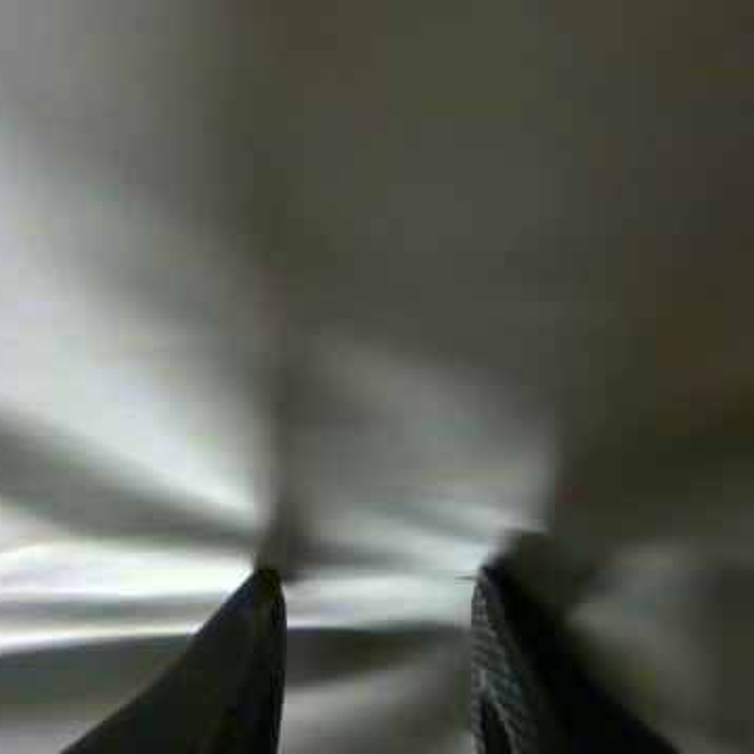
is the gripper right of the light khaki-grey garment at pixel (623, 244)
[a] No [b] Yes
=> a
